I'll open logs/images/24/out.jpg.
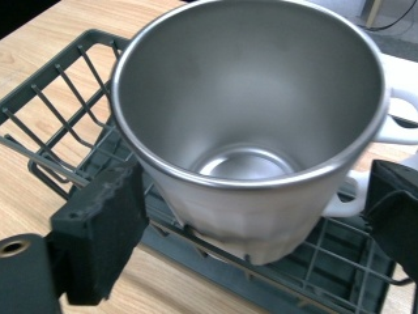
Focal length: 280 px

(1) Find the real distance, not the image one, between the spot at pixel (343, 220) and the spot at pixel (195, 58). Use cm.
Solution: The distance separating the spot at pixel (343, 220) and the spot at pixel (195, 58) is roughly 13.6cm.
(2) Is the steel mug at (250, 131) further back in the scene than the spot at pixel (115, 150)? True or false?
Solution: False.
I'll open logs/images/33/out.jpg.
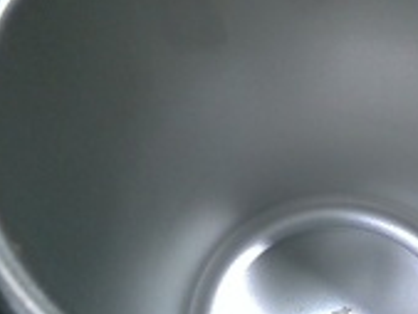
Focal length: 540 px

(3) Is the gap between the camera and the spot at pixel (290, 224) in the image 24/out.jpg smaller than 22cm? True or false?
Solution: True.
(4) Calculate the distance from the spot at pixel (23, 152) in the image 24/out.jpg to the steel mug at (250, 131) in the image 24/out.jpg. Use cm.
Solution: Between the spot at pixel (23, 152) in the image 24/out.jpg and the steel mug at (250, 131) in the image 24/out.jpg, the distance is 11.5cm.
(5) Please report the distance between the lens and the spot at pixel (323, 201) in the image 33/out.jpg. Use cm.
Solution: In camera coordinates, the spot at pixel (323, 201) in the image 33/out.jpg has a depth of 14.5cm.
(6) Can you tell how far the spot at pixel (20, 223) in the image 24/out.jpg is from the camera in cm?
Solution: As far as I can tell, the spot at pixel (20, 223) in the image 24/out.jpg is 23.9cm from the camera.
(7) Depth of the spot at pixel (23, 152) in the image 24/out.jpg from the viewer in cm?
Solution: The depth of the spot at pixel (23, 152) in the image 24/out.jpg is 14.6cm.
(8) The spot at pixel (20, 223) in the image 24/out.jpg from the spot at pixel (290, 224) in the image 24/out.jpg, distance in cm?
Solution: The spot at pixel (290, 224) in the image 24/out.jpg lies at a distance from the spot at pixel (20, 223) in the image 24/out.jpg of about 23.3cm.
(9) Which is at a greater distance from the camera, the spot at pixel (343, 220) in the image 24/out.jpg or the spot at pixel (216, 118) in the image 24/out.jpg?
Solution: Looking at the spot at pixel (343, 220) in the image 24/out.jpg and the spot at pixel (216, 118) in the image 24/out.jpg, the one further back is the spot at pixel (343, 220) in the image 24/out.jpg.
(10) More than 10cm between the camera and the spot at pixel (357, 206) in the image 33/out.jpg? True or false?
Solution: True.
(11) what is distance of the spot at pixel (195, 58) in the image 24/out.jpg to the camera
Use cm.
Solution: From where the picture was taken, the spot at pixel (195, 58) in the image 24/out.jpg is about 12.8cm away.
